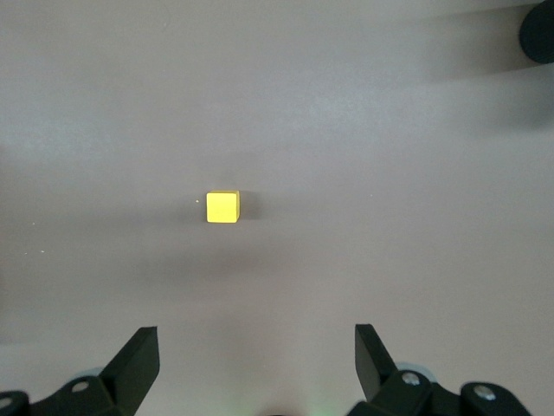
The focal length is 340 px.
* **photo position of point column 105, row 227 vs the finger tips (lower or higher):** Higher
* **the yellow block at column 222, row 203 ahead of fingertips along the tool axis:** 0.392 m
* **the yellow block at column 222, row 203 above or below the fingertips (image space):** Above
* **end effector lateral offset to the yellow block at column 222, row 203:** Left 0.079 m
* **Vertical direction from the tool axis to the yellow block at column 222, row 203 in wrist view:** Up
